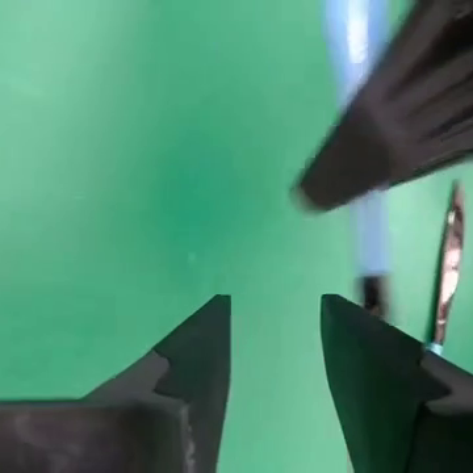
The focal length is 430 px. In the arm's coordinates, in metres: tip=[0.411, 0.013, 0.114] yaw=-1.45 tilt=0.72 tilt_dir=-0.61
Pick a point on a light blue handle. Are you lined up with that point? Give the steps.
Light blue handle: at (348, 34)
Going straight down, the gripper lands at: (149, 313)
Offset right in the image: about 0.124 m
Offset up in the image: about 0.182 m
Image right, in the arm's axes = (cos(yaw), sin(yaw)) = (cos(-1.45), sin(-1.45)) = (0.121, -0.993)
Image up, in the arm's axes = (-sin(yaw), cos(yaw)) = (0.993, 0.121)
Move = offset right * image right + offset up * image up = 0.124 * (0.121, -0.993) + 0.182 * (0.993, 0.121) = (0.196, -0.101) m
Target = tip + move = (0.411, 0.013) + (0.196, -0.101) = (0.607, -0.088) m
Distance to move = sqrt(0.196^2 + (-0.101)^2) = 0.220 m
Lined up (within 0.02 m)? 0.220 >= 0.02, so no
